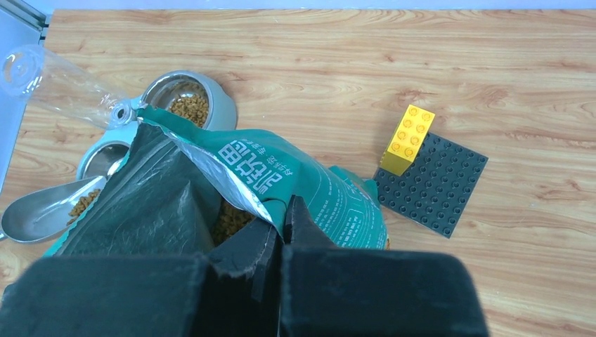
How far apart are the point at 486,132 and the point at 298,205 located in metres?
0.423

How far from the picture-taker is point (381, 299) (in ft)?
0.102

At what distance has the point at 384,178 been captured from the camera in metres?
0.444

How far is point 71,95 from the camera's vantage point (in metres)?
0.392

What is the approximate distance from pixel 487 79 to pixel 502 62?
35 millimetres

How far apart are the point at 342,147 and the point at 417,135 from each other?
0.142 meters

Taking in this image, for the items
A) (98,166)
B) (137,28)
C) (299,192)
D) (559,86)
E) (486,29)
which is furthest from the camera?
(137,28)

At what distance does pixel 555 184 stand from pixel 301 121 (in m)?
0.370

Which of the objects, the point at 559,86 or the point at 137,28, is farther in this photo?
the point at 137,28

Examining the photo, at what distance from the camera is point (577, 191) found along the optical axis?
40.2 centimetres

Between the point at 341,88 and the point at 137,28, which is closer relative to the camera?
the point at 341,88

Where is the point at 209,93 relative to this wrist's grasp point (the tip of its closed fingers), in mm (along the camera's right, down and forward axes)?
(-129, -134, 322)

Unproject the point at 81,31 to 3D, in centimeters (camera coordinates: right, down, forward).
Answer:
(-44.5, -28.2, 62.0)

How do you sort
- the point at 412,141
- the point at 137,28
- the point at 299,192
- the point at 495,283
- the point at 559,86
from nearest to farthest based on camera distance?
1. the point at 299,192
2. the point at 412,141
3. the point at 495,283
4. the point at 559,86
5. the point at 137,28

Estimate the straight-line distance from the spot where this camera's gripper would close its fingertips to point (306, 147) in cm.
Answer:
34.1

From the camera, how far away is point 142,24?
593 mm

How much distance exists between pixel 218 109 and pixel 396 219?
318mm

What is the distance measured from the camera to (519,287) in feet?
1.297

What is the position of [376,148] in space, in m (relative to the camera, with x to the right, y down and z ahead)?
(0.125, -0.028, 0.464)

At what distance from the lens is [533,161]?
41.8 cm

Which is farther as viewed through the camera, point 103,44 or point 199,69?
point 103,44

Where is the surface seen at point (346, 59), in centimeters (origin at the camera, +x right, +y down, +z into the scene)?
(8.5, -17.8, 49.8)

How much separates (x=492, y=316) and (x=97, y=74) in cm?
78.2

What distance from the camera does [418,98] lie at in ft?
1.523

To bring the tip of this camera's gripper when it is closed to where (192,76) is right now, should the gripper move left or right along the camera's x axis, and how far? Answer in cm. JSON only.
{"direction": "left", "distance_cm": 15.8}

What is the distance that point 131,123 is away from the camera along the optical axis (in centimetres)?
49.1

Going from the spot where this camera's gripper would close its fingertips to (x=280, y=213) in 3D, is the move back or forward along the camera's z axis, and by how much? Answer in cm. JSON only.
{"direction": "back", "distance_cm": 3.7}
